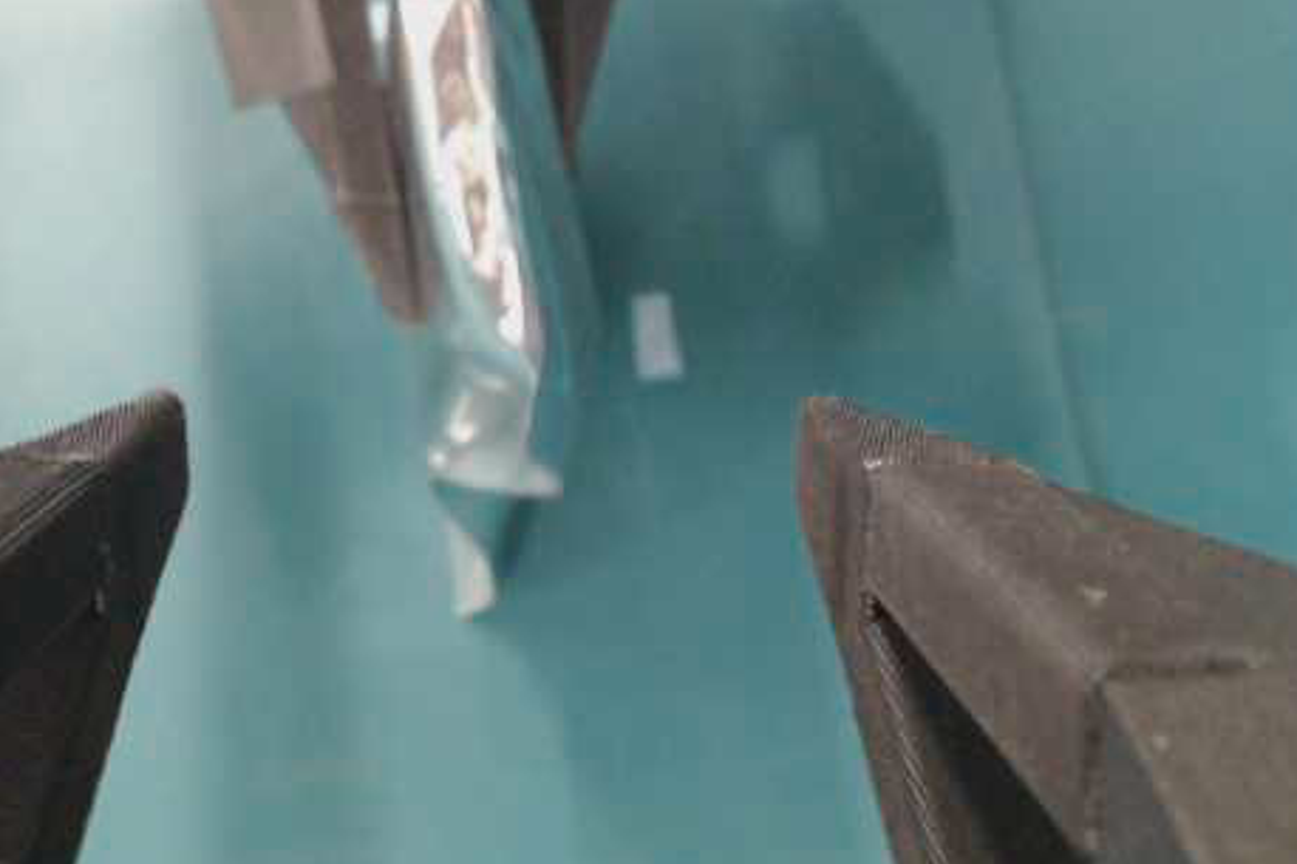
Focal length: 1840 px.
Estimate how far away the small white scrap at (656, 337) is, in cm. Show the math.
True size ≈ 1.9 cm
Edges: (653, 292), (659, 379)
Size in pixels = √((659 - 653)² + (379 - 292)²) = 87 px
Distance from the camera = focal length · true size / size in pixels = 1840 · 1.9 / 87 = 40.2 cm
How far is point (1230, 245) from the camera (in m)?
0.41
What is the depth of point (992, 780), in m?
0.12
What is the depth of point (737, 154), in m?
0.41
